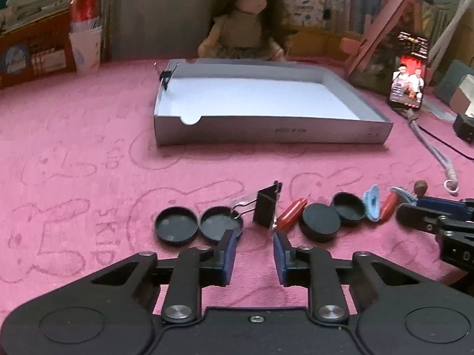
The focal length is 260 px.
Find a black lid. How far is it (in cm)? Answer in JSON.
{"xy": [320, 223], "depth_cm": 20.2}
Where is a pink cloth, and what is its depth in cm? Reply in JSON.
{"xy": [76, 180], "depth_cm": 21.1}
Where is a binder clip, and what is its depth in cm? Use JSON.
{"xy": [264, 211], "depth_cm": 19.5}
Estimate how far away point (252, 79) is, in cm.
46.2
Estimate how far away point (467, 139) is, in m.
0.422
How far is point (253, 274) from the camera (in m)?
0.171
